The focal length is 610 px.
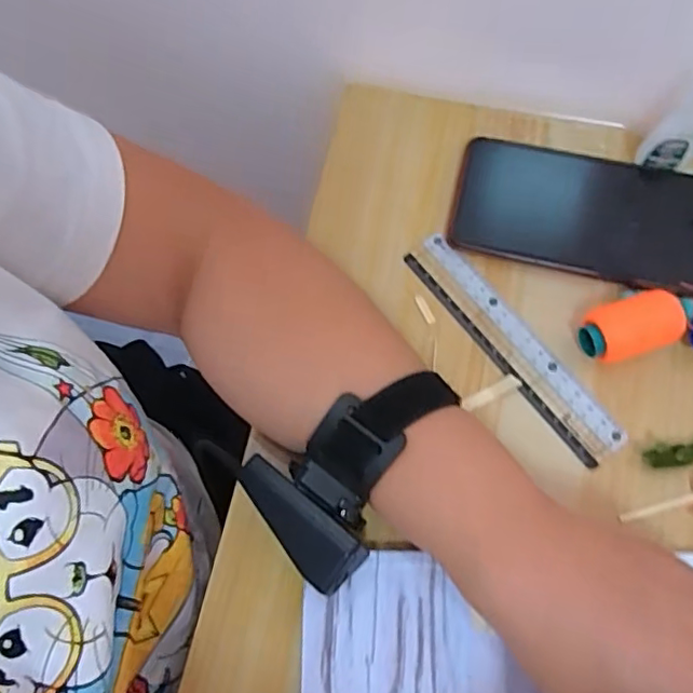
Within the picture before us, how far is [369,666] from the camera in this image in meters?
0.296

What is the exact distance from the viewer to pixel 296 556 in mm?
286

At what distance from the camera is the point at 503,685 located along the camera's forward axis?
0.959 feet

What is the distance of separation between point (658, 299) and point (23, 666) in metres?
0.330

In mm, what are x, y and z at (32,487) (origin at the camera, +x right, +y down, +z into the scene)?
(-110, 49, 214)

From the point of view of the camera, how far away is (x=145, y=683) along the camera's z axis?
0.321 meters

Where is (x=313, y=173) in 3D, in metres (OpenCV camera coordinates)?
(-0.025, -0.131, 0.462)

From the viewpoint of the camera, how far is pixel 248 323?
30.2cm

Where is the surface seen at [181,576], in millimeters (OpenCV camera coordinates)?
(-89, 124, 329)

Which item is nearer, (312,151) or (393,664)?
(393,664)

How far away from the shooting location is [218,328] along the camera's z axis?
29.9 cm

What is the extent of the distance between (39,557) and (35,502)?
1.9cm

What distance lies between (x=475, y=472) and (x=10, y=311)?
20.3 cm

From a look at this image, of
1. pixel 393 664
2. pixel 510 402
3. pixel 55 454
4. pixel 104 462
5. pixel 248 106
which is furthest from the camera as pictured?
pixel 248 106

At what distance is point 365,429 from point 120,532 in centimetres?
11.0

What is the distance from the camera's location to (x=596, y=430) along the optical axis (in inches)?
13.06

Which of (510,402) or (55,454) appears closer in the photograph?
(55,454)

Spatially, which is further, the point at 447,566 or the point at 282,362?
the point at 282,362

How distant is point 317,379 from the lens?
30.6 centimetres

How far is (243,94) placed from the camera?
44.6 centimetres

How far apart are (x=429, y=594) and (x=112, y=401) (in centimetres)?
17.8

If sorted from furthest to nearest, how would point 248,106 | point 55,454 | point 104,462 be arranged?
point 248,106, point 104,462, point 55,454

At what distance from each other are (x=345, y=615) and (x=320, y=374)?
120 millimetres
